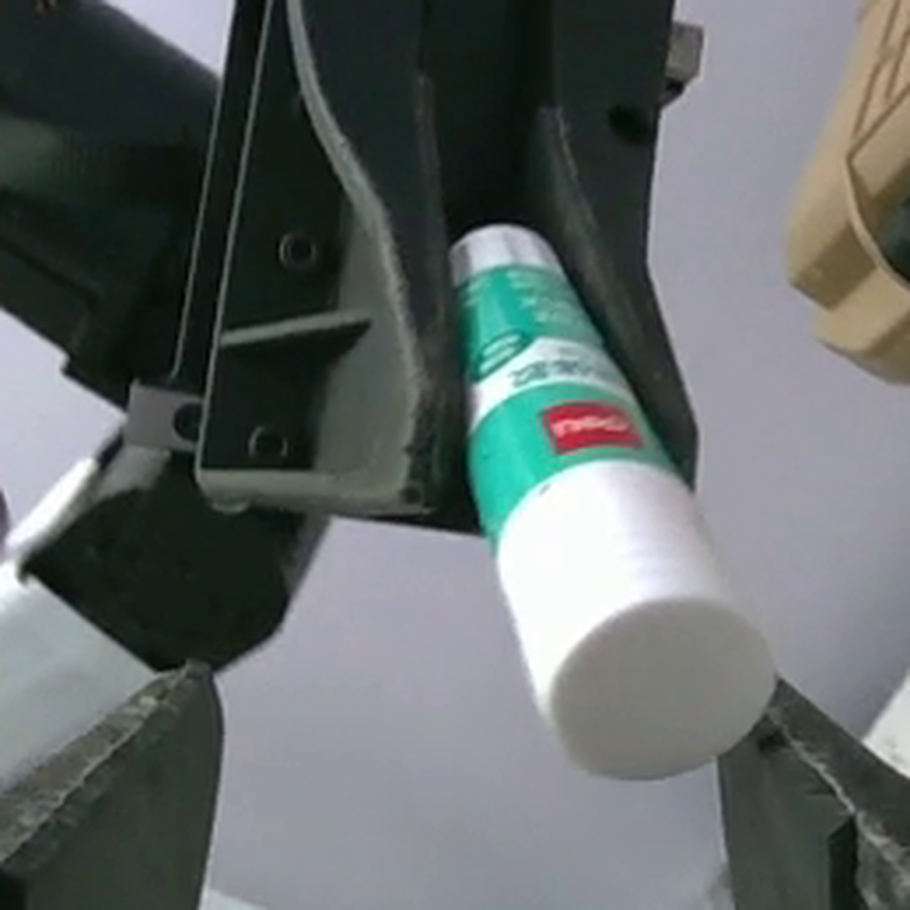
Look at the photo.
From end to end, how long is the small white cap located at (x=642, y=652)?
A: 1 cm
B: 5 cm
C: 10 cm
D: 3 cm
D
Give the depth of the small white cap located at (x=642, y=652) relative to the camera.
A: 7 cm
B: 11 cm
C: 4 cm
B
